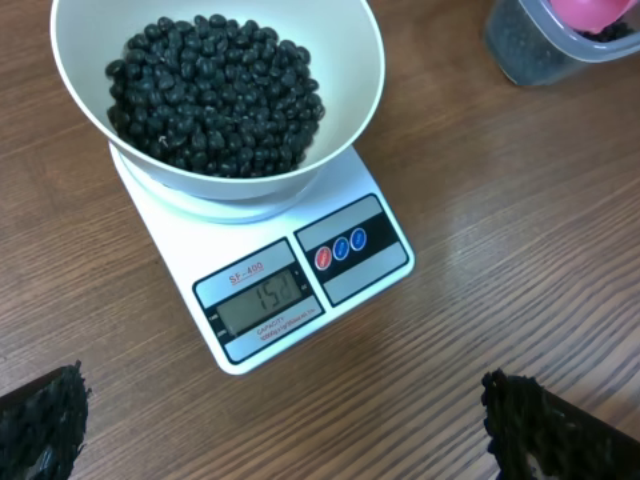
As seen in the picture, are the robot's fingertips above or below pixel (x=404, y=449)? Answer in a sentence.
The robot's fingertips appear above pixel (x=404, y=449) in the picture.
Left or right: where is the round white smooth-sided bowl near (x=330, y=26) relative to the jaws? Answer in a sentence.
Measured against the claw, the round white smooth-sided bowl near (x=330, y=26) lies right.
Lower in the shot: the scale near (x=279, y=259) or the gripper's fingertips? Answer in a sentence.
The gripper's fingertips are lower in the shot.
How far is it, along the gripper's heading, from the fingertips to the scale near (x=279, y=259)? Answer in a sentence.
Depth-wise, along the approach, the scale near (x=279, y=259) lies in front of the fingers by 17.1 cm.
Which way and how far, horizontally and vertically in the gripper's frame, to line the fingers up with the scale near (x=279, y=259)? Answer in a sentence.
The sideways and vertical offset from the gripper's axis to the scale near (x=279, y=259) is 1.2 cm to the left and 5.9 cm down.
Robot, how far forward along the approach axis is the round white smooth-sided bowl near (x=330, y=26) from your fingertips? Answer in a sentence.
Along where the gripper points, the separation between its tips and the round white smooth-sided bowl near (x=330, y=26) is 23.2 cm.
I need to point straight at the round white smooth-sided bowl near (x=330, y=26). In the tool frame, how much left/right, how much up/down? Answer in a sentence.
To line the gripper up with the round white smooth-sided bowl near (x=330, y=26) in its own frame, it should move 2.0 cm to the right and 7.5 cm up.
